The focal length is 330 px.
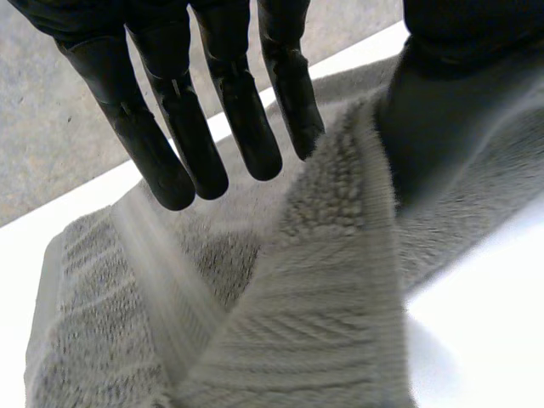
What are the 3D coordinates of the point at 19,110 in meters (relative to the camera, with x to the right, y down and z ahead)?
(-0.382, -0.146, 0.498)

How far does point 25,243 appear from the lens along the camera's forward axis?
0.445 metres

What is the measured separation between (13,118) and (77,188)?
0.134 meters

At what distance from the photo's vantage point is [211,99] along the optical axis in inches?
25.23

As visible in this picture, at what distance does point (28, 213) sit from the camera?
53.1cm

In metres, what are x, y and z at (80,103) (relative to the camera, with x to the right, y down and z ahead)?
(-0.311, -0.167, 0.535)

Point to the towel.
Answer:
(323, 297)

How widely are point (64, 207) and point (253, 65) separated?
432 mm

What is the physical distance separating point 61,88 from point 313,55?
0.491 meters

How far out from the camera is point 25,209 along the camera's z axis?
0.532m

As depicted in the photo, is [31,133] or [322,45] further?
[322,45]

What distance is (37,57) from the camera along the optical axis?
19.38 inches

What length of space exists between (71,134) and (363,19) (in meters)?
0.668

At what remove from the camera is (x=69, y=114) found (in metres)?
0.530

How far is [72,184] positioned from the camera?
558 millimetres

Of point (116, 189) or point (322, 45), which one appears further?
point (322, 45)

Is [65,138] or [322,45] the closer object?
[65,138]

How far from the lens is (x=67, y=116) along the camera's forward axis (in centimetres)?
53.1
